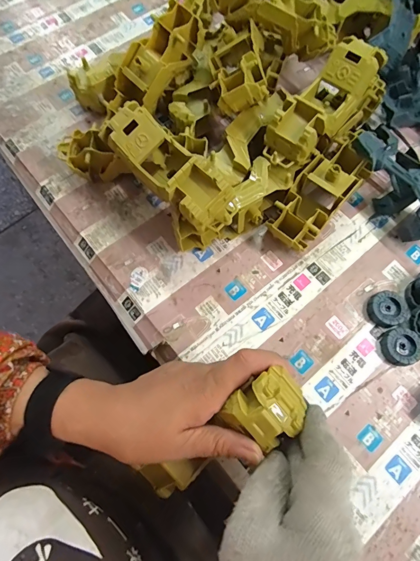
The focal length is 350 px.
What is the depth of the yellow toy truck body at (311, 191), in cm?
40.3
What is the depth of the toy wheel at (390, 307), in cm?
37.5
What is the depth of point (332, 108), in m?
0.360
